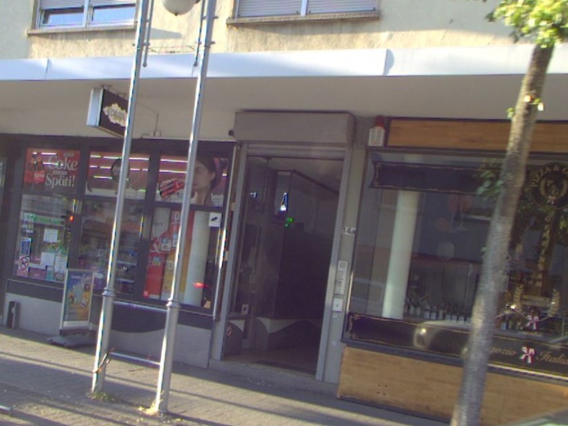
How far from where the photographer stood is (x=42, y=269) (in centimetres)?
1138

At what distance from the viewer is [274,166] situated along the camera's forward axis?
11.8m

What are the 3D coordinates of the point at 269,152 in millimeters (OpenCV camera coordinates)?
(-226, -822, 9971)

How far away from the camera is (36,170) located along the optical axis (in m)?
11.5

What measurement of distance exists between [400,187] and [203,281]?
10.6 ft

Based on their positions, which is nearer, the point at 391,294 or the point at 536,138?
the point at 536,138

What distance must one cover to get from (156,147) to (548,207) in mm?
5614

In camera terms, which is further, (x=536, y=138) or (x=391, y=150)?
(x=391, y=150)

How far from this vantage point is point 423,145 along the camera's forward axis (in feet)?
30.0

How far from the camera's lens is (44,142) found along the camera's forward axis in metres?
11.6

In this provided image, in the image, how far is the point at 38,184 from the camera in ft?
37.8

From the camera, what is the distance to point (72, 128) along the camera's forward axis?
37.4ft

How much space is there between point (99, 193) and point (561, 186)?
6730mm

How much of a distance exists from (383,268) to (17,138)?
21.7ft

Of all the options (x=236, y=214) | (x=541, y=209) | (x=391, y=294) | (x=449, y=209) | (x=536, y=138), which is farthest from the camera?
(x=449, y=209)

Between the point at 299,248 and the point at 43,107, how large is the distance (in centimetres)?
502

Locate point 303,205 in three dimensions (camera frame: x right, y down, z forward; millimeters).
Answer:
(409, -150, 15694)

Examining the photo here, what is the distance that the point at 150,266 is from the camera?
1055 centimetres

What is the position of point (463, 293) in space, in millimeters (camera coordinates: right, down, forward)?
(3299, 1450, 13065)

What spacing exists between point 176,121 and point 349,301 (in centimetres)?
383

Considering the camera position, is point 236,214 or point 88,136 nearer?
point 236,214

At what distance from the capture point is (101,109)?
30.3 ft

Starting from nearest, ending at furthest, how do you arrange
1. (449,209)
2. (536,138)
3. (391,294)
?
(536,138), (391,294), (449,209)
